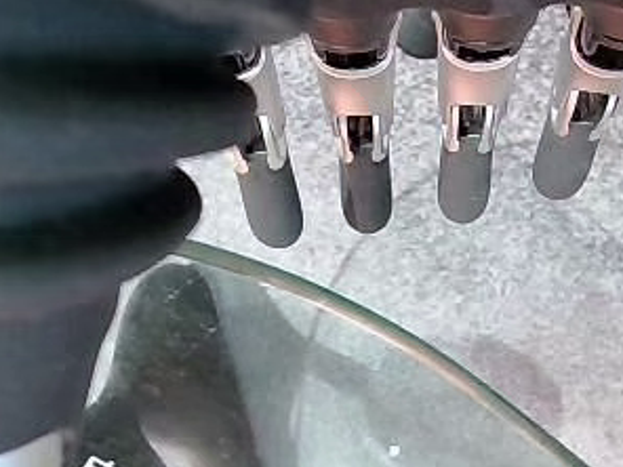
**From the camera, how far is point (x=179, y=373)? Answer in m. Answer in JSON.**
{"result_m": 0.286}

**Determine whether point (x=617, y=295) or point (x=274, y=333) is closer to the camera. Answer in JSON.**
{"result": "point (x=274, y=333)"}

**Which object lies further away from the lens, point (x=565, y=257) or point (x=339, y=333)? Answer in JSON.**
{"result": "point (x=565, y=257)"}

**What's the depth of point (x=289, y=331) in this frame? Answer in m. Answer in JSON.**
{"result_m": 0.261}

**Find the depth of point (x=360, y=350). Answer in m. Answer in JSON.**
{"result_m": 0.257}

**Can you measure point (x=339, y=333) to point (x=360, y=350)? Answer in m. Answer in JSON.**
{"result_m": 0.011}

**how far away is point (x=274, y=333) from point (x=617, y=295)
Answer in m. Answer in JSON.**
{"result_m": 0.470}

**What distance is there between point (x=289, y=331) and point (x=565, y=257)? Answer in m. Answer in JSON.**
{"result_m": 0.437}

